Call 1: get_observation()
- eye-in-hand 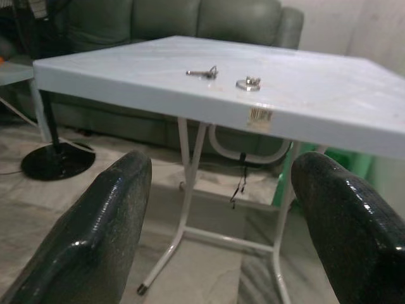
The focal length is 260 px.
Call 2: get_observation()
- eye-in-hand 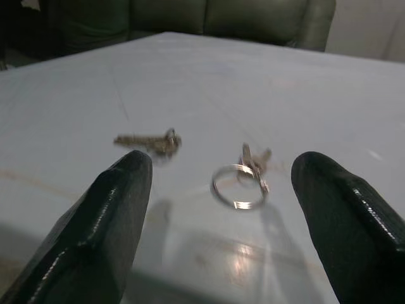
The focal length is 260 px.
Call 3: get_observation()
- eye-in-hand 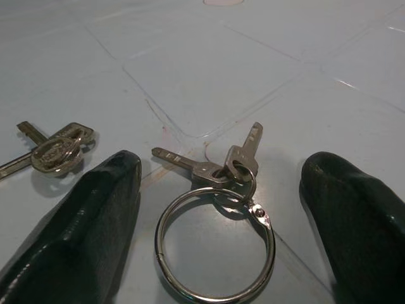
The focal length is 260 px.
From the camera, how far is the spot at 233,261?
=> The depth of the spot at 233,261 is 86 mm.
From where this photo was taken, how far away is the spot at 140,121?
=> The camera is separated from the spot at 140,121 by 137 mm.
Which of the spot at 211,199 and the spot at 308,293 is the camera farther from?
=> Of the two, the spot at 211,199 and the spot at 308,293, the farther is the spot at 211,199.
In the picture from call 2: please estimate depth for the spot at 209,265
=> Seen from the camera, the spot at 209,265 lies at a depth of 134 mm.
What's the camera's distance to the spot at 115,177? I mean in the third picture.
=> The distance between the lens and the spot at 115,177 is 76 mm.
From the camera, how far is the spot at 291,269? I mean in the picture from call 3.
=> Seen from the camera, the spot at 291,269 lies at a depth of 82 mm.
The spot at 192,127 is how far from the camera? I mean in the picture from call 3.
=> The range from the camera to the spot at 192,127 is 131 mm.
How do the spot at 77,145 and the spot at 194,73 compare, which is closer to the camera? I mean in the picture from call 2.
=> From the camera's viewpoint, the closer of the spot at 77,145 and the spot at 194,73 is the spot at 77,145.
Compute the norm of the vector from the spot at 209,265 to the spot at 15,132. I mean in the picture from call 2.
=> Measured in 3D, the distance from the spot at 209,265 to the spot at 15,132 is 198 mm.
